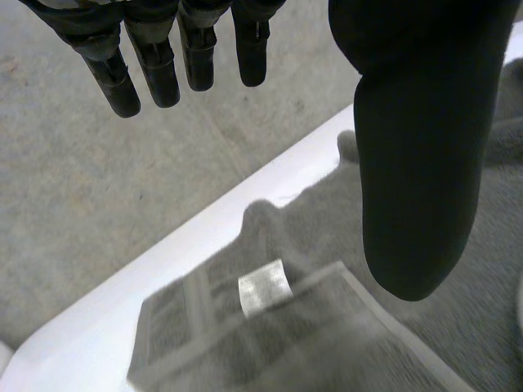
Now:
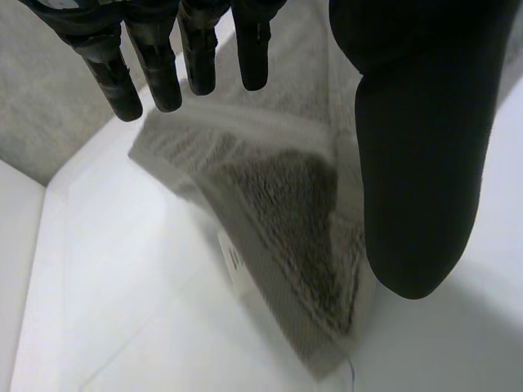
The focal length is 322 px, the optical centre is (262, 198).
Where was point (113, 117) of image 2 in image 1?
[104, 281]
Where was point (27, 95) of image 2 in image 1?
[26, 260]
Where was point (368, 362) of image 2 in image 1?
out of view
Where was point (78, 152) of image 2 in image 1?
[59, 314]
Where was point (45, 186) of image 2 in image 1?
[14, 350]
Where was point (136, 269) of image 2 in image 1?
out of view
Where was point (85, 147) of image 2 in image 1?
[68, 311]
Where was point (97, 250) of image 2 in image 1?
out of view
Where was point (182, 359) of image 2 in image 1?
out of view
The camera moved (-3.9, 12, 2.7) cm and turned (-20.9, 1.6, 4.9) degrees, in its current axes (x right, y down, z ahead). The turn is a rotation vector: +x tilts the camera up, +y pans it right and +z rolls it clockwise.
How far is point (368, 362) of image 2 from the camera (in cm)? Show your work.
In image 1: out of view, so can't triangulate
Depth ~ 14.5 cm
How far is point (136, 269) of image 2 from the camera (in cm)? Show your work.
In image 1: out of view, so can't triangulate
Depth ~ 27.9 cm
